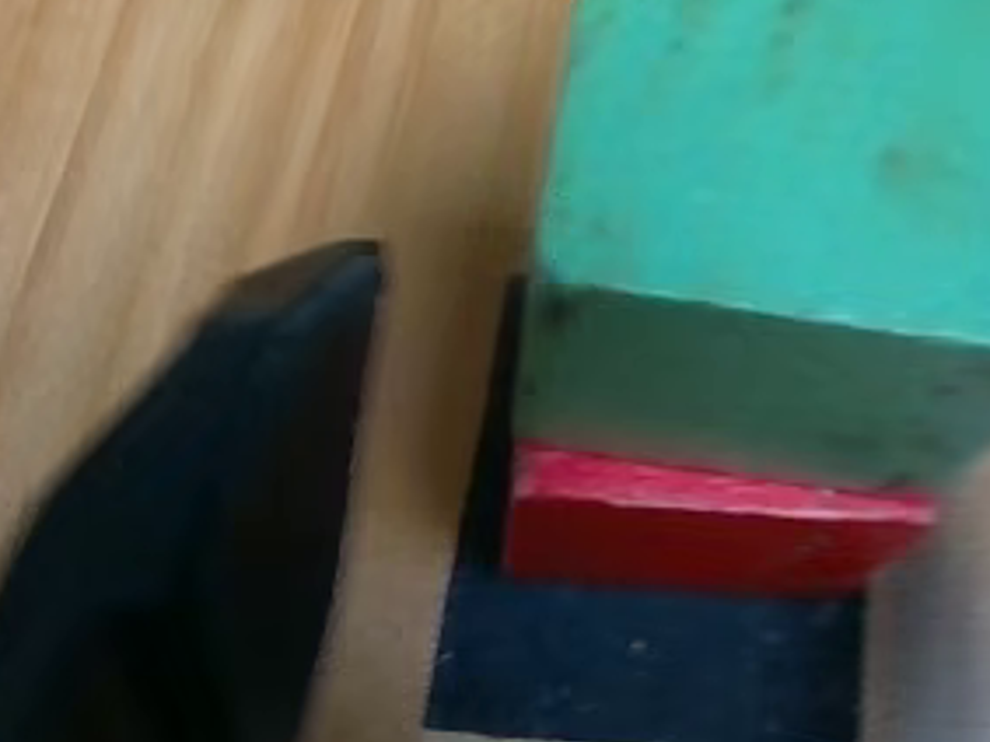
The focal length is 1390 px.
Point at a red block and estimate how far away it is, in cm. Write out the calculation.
Location: (592, 516)
Edges: (512, 509), (901, 555)
Size in pixels = sqrt((901 - 512)**2 + (555 - 509)**2) = 392 px
Physical size ~ 4.0 cm
Distance = focal length * physical size / size in pixels = 1390 * 4.0 / 392 = 14.2 cm
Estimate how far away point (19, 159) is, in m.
0.176
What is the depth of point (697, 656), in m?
0.160
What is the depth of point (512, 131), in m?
0.187
